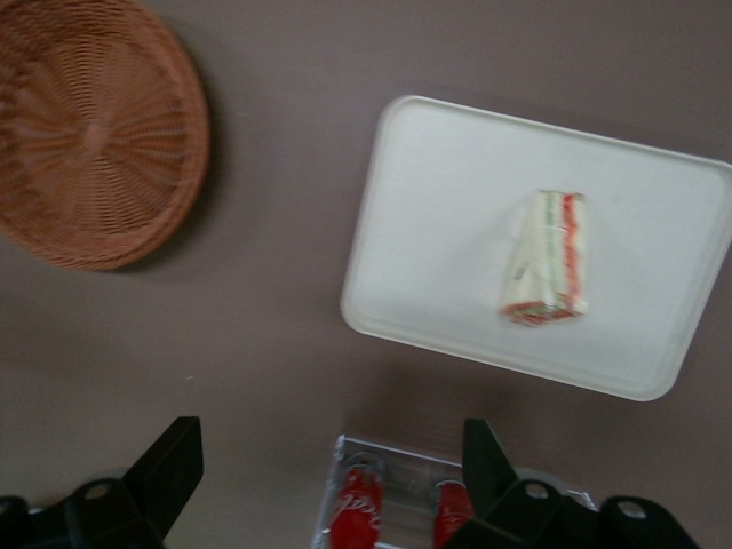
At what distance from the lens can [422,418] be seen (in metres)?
0.533

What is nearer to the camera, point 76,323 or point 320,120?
point 320,120

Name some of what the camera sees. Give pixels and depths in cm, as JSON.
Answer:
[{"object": "tray", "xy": [435, 229], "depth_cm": 48.7}]

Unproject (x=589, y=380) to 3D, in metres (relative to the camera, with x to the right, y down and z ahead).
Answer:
(0.249, 0.113, 0.498)

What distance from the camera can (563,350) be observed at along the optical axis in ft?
1.624

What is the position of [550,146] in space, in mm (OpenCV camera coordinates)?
(188, -138, 457)

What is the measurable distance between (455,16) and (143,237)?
405 millimetres

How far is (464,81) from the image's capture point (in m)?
0.458

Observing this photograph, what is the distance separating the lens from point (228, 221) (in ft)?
1.689

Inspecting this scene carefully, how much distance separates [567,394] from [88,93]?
0.643 m

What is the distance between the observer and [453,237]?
19.15 inches

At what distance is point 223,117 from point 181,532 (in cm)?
55.0

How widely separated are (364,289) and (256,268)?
0.130m

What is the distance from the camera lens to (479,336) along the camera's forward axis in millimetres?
504

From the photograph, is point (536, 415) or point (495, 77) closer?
point (495, 77)

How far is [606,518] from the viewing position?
9.4cm

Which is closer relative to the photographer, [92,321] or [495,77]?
[495,77]

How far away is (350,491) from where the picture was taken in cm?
48.2
